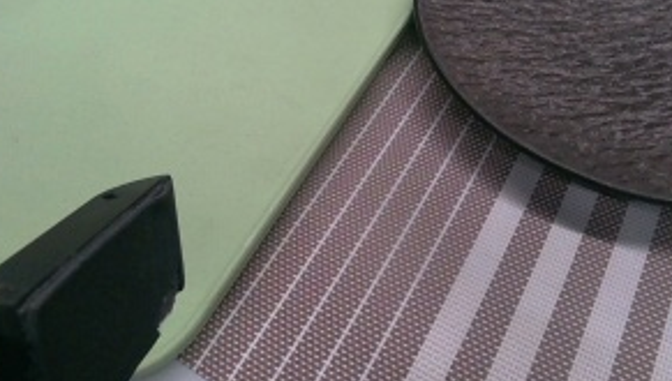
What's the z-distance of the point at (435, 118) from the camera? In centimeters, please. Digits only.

21.5

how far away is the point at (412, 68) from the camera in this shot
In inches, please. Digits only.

9.1

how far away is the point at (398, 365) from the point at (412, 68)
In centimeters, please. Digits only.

13.2

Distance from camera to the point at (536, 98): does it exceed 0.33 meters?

No.

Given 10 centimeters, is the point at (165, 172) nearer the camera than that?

No.

